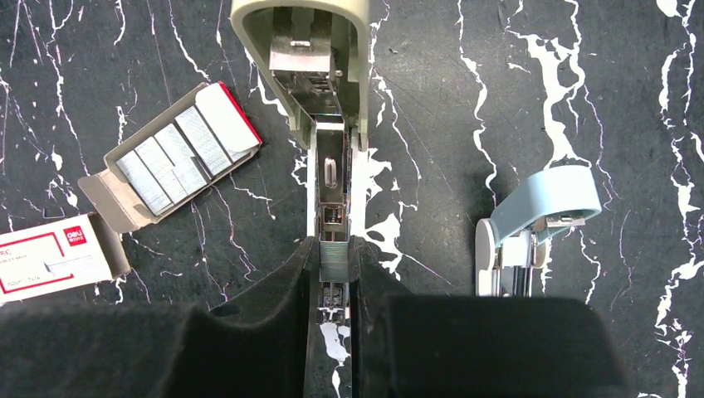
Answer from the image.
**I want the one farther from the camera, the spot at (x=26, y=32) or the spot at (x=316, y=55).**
the spot at (x=26, y=32)

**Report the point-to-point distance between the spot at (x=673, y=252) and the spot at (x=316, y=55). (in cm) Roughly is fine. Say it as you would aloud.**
twenty-two centimetres

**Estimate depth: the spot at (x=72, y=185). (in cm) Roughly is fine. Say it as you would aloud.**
twenty centimetres

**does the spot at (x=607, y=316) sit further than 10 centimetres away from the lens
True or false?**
true

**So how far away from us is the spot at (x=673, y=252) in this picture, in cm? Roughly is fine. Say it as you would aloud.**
nineteen centimetres

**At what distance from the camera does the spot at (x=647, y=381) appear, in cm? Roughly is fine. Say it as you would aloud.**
twenty centimetres

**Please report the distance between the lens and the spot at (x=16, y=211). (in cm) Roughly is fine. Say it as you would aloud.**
twenty centimetres

